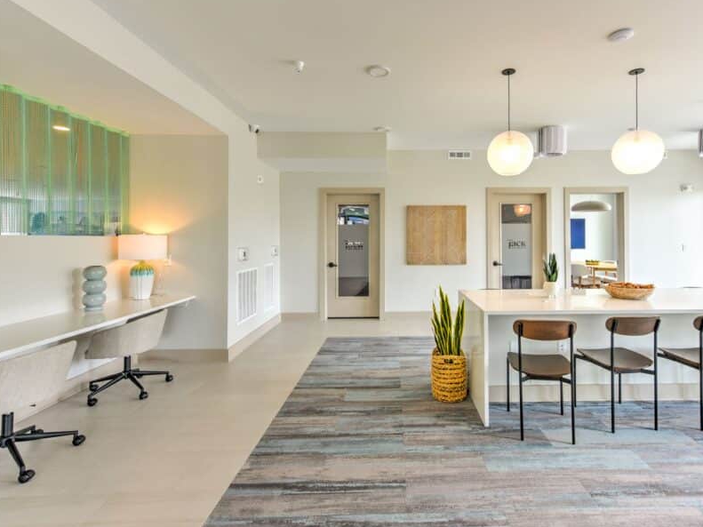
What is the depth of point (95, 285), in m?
3.186
